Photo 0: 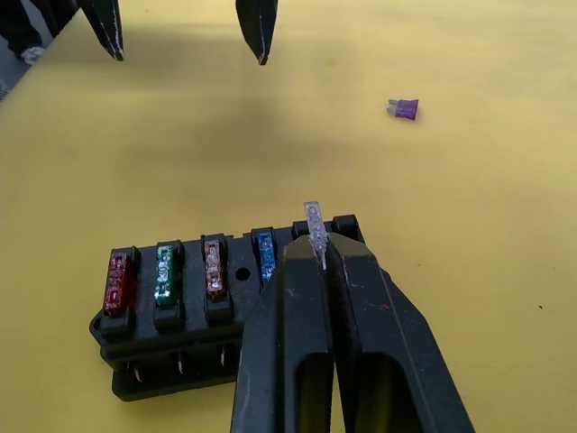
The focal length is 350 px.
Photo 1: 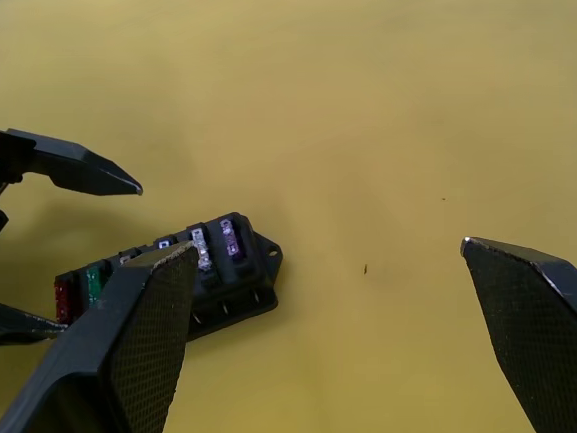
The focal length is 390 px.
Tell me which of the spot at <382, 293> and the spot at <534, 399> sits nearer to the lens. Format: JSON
{"answer": "spot at <534, 399>"}

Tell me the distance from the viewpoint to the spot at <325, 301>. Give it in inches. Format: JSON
{"answer_in": 7.3}

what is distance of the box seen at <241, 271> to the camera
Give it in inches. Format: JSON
{"answer_in": 6.8}

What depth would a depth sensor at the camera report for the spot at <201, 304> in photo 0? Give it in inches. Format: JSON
{"answer_in": 4.6}

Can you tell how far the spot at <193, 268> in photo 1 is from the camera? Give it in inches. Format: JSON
{"answer_in": 4.0}

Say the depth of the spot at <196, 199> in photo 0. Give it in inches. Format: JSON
{"answer_in": 7.0}

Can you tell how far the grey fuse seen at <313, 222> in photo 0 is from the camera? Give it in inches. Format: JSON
{"answer_in": 4.4}

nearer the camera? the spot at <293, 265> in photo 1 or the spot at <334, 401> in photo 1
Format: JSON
{"answer": "spot at <334, 401> in photo 1"}

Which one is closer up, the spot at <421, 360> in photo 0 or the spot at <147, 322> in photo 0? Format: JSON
{"answer": "spot at <421, 360> in photo 0"}

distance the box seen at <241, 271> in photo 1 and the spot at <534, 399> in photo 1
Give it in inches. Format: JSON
{"answer_in": 4.7}

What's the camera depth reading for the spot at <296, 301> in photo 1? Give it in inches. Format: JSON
{"answer_in": 7.4}

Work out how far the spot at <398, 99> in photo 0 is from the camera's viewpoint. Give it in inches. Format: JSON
{"answer_in": 9.4}

